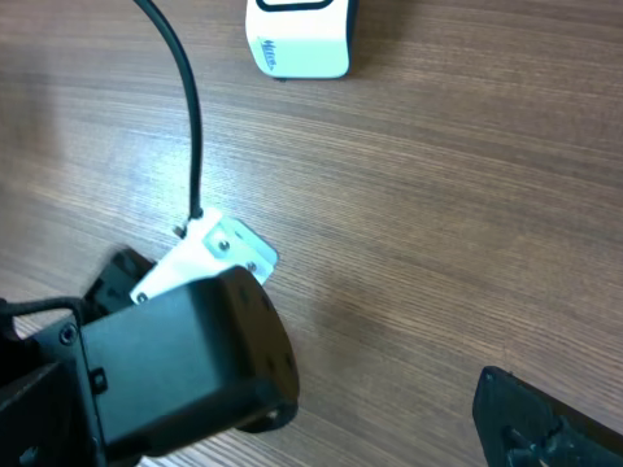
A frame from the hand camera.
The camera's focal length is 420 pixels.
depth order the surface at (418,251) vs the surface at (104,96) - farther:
The surface at (104,96).
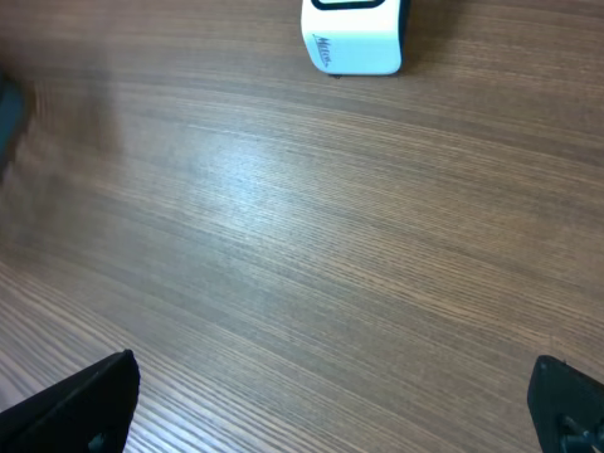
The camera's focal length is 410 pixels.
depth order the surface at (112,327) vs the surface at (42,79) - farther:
The surface at (42,79).
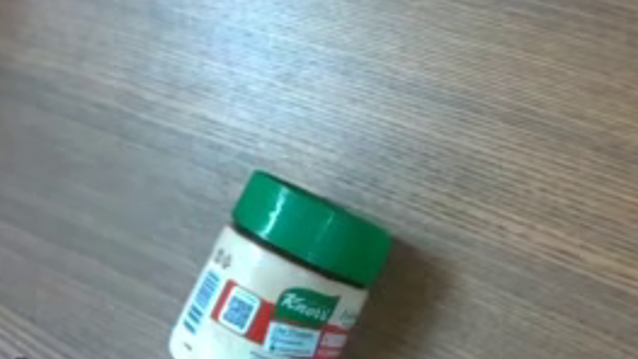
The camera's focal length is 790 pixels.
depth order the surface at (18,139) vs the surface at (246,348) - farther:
The surface at (18,139).
